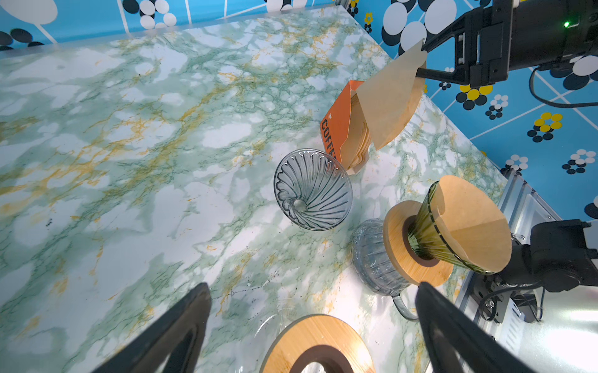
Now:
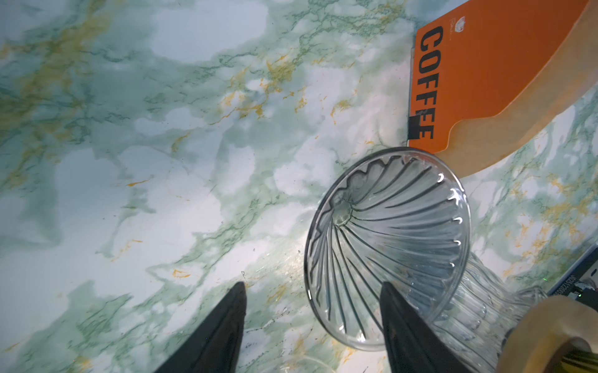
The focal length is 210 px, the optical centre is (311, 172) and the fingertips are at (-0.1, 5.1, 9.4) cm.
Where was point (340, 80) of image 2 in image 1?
[287, 146]
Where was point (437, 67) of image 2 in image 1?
[329, 133]
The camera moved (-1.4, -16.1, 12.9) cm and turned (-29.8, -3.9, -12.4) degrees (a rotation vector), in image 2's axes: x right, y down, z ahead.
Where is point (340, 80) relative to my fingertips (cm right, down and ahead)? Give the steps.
Same point in image 1: (287, 146)
Lens distortion: small
Without the rotation = (287, 146) rotated by (29.8, 3.9, 12.4) degrees = (319, 11)
Parallax in y = 11 - 80 = -69 px
Pixels from centre = 11 - 172 = -161 px
Depth = (focal length * move down - pixels from centre * move ahead) / parallax = (210 * (-16.1) - (-161) * 12.9) / (-69) = (-3381 - (-2076.9)) / (-69) = -1304.1 / (-69) = 18.9 cm
Right of the camera ~ 2.6 cm
Down from the camera ~ -7.8 cm
Offset = (right, down, depth) - fingertips = (2.6, -7.8, 18.9) - (-0.1, 5.1, 9.4) = (2.7, -12.9, 9.5) cm
If I closed now, would that point be between the fingertips? no
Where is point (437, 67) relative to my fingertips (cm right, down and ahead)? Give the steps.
Same point in image 1: (329, 133)
Lens distortion: small
Without the rotation = (329, 133) rotated by (29.8, 3.9, 12.4) degrees = (376, 3)
Parallax in y = 3 - 67 = -64 px
Pixels from centre = 3 - 172 = -169 px
Depth = (focal length * move down - pixels from centre * move ahead) / parallax = (210 * (-16.1) - (-169) * 12.9) / (-64) = (-3381 - (-2180.1)) / (-64) = -1200.9 / (-64) = 18.8 cm
Right of the camera ~ 11.2 cm
Down from the camera ~ -8.8 cm
Offset = (right, down, depth) - fingertips = (11.2, -8.8, 18.8) - (-0.1, 5.1, 9.4) = (11.3, -13.9, 9.4) cm
If I closed now, would that point be between the fingertips? no
